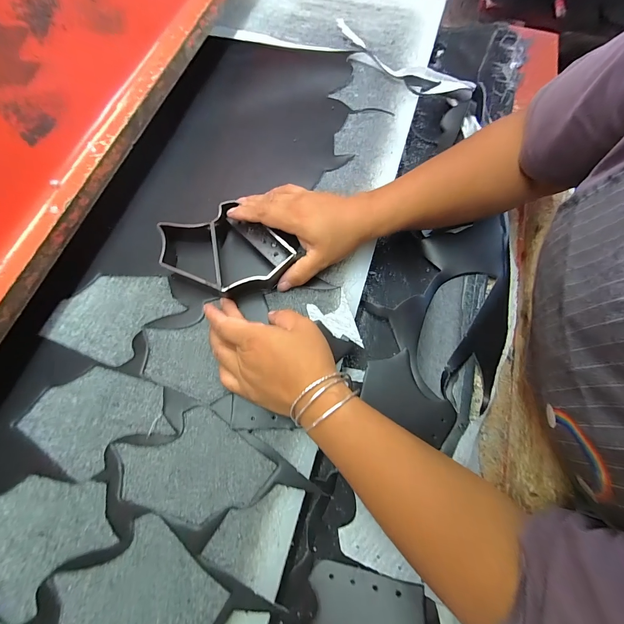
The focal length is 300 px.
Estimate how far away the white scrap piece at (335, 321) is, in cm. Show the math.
Opposite edges: (341, 287), (363, 348)
Physical span: about 7.2 cm
Span in pixels = sqrt((363 - 341)^2 + (348 - 287)^2) = 65 px
Depth = focal length * physical span / span in pixels = 300 * 7.2 / 65 = 33.2 cm
